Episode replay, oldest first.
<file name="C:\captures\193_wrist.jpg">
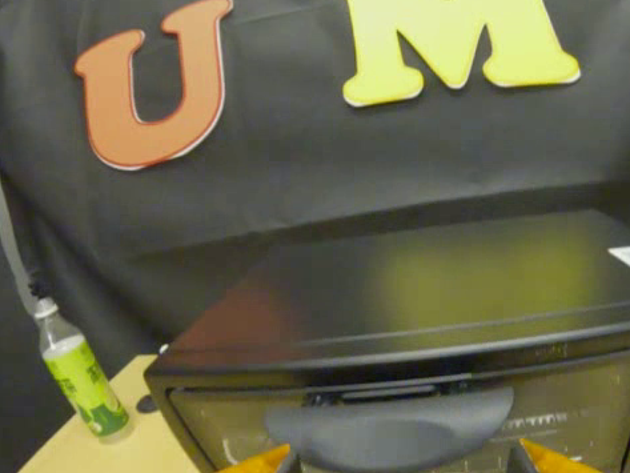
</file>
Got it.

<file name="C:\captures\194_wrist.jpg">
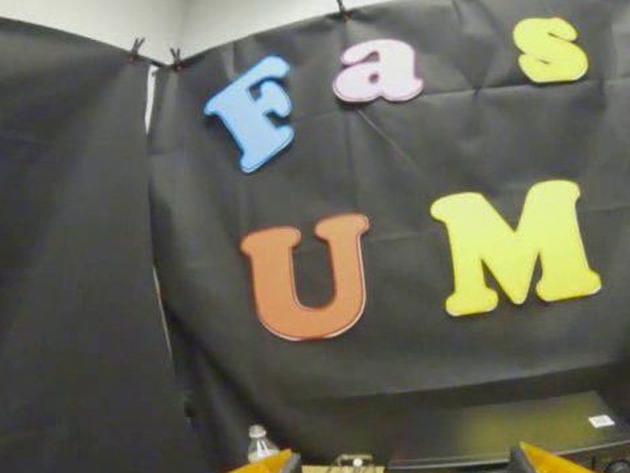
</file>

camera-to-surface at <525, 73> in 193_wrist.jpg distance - 20.4 inches.
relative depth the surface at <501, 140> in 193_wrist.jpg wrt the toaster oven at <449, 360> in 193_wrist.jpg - 14.7 inches.
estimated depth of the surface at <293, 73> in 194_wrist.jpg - 44.1 inches.
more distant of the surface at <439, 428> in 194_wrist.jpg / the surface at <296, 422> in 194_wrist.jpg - The surface at <296, 422> in 194_wrist.jpg.
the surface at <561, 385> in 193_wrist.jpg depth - 6.0 inches.
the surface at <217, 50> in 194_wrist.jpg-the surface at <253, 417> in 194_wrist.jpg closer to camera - The surface at <253, 417> in 194_wrist.jpg.
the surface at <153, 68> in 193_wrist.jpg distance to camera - 24.5 inches.
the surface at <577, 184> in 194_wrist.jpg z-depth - 33.2 inches.
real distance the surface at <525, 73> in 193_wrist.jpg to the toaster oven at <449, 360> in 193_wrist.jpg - 21.2 inches.
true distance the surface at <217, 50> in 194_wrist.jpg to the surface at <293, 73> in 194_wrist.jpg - 12.1 inches.
